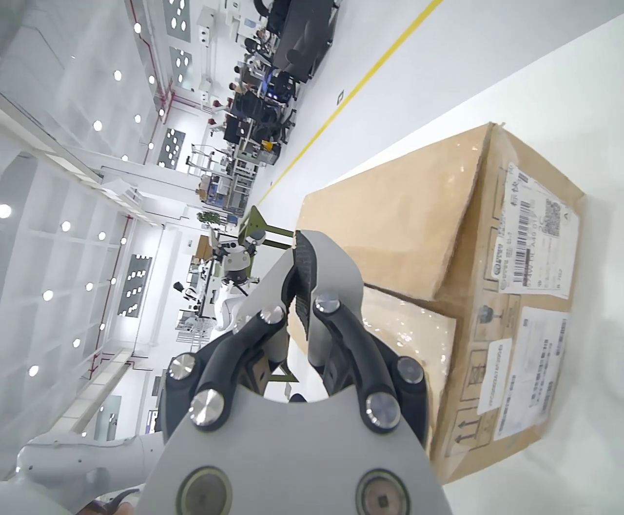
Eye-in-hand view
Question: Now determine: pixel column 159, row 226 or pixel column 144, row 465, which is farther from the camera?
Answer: pixel column 159, row 226

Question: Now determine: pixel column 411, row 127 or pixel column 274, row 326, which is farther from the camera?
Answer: pixel column 411, row 127

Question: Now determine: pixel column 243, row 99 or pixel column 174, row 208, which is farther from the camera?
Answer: pixel column 174, row 208

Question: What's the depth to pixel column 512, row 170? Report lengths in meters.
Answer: 0.144 meters

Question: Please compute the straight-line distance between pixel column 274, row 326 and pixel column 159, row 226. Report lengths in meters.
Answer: 6.751 meters

